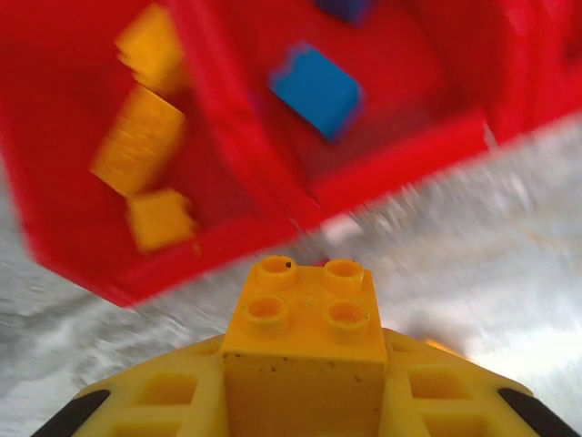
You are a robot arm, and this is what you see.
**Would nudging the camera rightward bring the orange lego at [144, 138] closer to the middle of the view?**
no

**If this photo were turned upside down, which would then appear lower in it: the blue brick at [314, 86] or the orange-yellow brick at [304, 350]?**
the blue brick

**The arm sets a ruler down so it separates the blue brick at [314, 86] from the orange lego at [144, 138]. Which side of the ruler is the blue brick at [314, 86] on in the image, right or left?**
right

